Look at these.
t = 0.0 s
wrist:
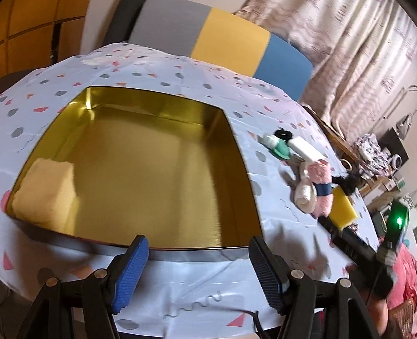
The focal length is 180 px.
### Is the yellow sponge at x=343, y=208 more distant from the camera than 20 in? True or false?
False.

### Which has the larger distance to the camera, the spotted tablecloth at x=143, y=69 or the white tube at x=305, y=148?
The spotted tablecloth.

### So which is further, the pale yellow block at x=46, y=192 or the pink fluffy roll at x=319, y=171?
The pink fluffy roll.

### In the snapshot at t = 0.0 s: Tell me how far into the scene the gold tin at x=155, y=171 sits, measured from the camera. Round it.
Roughly 10 in.

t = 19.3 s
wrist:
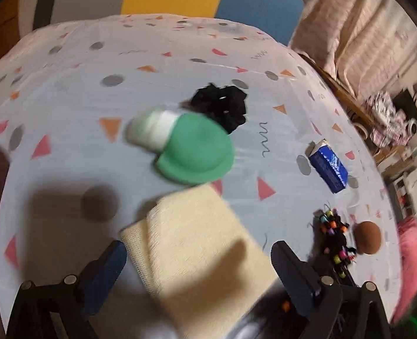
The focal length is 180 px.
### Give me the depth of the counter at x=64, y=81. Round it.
Roughly 7 in.

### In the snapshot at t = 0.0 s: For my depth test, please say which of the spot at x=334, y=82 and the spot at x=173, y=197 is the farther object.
The spot at x=334, y=82.

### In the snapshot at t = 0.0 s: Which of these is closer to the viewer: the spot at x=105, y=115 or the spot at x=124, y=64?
The spot at x=105, y=115.

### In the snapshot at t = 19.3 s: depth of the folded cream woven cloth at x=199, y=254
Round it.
Roughly 4 in.

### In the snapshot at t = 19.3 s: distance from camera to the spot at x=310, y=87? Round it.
Roughly 14 in.

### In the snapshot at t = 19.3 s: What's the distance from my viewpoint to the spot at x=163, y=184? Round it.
Roughly 6 in.

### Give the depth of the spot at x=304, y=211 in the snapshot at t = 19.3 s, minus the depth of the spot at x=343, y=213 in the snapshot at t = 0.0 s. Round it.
-6 in.

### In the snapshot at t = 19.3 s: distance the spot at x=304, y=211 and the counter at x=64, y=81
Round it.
Roughly 14 in.

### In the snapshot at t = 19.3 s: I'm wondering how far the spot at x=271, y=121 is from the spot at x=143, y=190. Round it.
Roughly 8 in.

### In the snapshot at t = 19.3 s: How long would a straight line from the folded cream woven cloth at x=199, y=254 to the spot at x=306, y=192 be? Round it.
Roughly 6 in.

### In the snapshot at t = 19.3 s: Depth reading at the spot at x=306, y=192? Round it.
Roughly 8 in.

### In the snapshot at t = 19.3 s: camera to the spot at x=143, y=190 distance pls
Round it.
Roughly 5 in.

